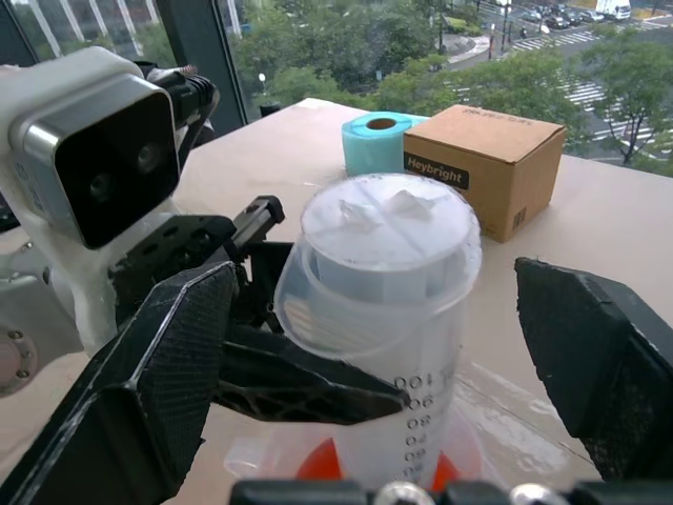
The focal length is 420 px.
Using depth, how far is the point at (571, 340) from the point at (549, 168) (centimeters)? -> about 37.2cm
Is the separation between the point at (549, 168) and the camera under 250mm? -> no
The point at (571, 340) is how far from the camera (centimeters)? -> about 7.7cm
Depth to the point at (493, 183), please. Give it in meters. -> about 0.368m
